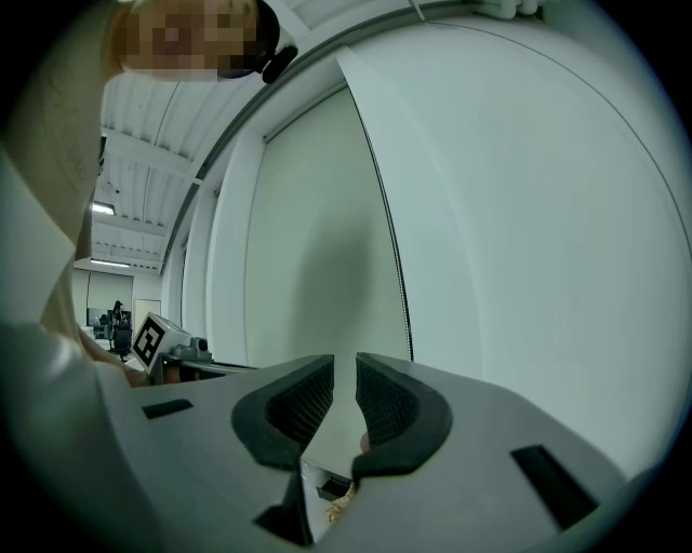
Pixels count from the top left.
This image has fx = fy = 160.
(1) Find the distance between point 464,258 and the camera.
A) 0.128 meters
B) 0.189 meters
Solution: B)
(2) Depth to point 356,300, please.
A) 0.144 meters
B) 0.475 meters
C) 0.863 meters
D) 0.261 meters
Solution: B)
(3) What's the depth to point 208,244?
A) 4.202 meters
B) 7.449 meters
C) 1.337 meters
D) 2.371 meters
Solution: C)
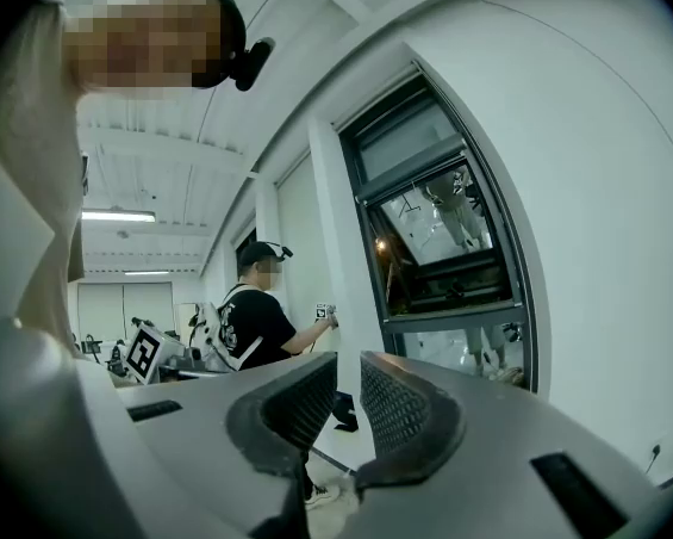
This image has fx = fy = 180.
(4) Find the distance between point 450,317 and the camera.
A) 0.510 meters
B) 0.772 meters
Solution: B)
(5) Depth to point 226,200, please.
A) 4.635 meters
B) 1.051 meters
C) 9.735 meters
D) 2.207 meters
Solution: D)
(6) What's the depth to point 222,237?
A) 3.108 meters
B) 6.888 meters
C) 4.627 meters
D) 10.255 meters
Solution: A)
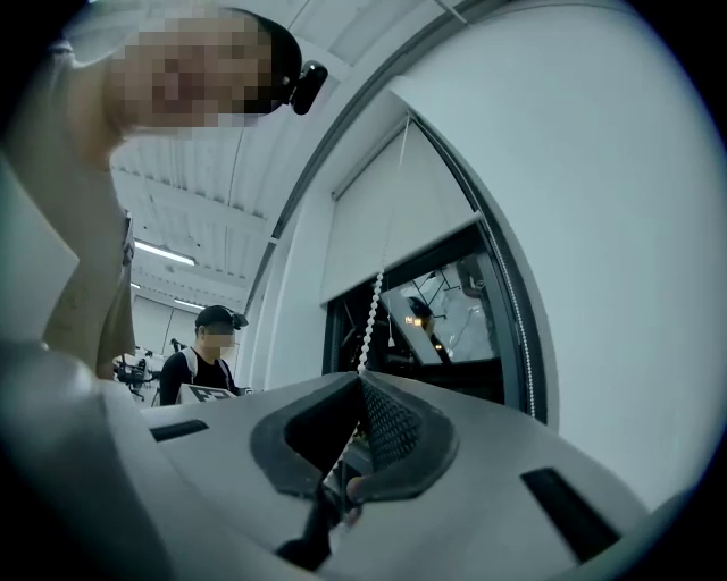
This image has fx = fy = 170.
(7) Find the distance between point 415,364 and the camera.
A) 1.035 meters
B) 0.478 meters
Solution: A)
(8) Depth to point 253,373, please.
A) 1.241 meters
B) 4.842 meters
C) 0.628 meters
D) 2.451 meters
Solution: A)
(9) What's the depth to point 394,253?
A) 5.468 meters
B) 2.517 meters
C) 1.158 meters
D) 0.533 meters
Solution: D)
